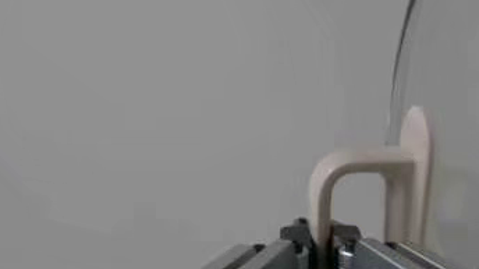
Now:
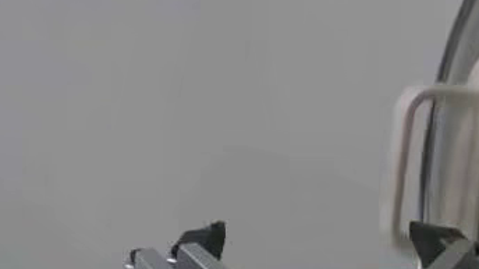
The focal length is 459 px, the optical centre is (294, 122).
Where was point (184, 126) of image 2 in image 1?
out of view
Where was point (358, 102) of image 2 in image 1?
out of view
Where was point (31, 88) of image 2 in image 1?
out of view
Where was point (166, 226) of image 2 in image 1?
out of view
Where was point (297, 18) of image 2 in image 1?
out of view
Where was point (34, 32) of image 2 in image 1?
out of view
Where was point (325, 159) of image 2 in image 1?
out of view
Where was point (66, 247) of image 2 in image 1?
out of view
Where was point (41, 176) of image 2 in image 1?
out of view
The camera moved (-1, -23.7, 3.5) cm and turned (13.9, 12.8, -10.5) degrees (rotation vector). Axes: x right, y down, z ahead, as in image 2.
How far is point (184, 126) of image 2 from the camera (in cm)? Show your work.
In image 1: out of view, so can't triangulate
Estimated depth ≈ 57.3 cm
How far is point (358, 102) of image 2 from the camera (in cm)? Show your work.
In image 1: out of view, so can't triangulate
Estimated depth ≈ 57.1 cm
